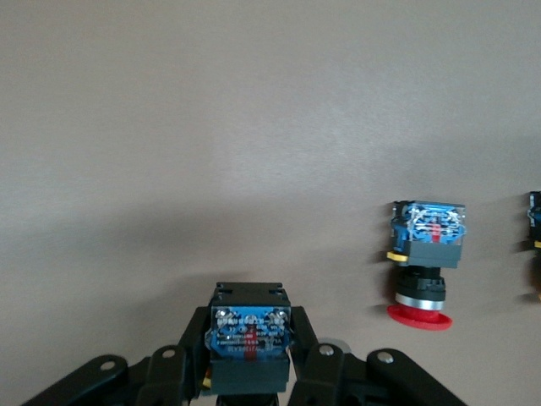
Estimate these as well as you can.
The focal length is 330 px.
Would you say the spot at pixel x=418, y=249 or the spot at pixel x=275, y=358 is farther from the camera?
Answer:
spot at pixel x=418, y=249
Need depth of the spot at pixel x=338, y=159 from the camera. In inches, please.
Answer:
8.5
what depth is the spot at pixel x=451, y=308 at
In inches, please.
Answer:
8.9
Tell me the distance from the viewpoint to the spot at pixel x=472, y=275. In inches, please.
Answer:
8.9
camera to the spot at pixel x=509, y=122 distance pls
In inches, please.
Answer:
8.7
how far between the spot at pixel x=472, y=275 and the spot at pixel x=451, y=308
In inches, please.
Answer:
1.1
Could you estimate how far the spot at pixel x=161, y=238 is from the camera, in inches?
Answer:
8.5
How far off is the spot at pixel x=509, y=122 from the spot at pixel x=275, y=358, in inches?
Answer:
8.6
